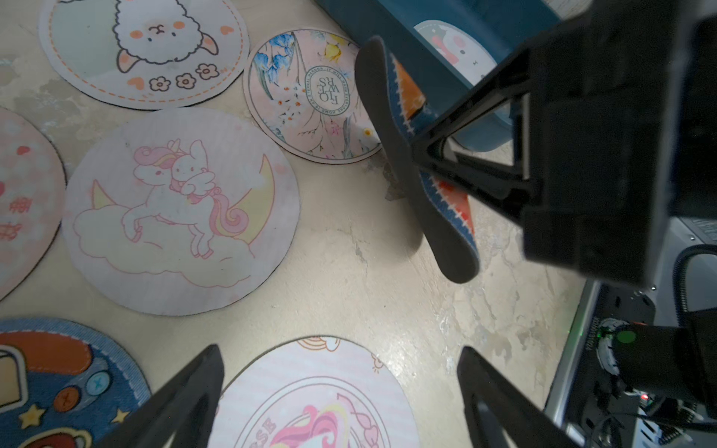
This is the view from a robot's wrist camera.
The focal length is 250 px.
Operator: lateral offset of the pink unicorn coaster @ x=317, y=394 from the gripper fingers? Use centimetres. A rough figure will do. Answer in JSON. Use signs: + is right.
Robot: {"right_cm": -2}
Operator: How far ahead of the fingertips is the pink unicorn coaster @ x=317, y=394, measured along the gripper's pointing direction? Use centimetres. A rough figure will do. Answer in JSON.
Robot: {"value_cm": 6}
